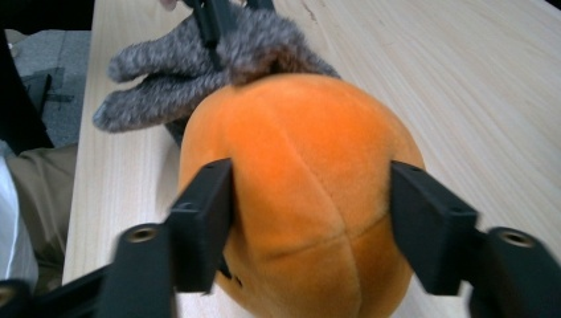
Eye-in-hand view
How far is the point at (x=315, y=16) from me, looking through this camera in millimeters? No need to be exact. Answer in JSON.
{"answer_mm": 365}

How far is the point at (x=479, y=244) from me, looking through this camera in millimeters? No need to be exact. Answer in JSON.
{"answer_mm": 66}

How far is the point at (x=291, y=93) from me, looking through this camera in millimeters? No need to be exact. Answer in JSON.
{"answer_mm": 95}

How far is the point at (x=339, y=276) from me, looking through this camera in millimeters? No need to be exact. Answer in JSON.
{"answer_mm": 81}

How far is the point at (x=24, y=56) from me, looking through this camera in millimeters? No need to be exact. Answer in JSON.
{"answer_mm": 1341}

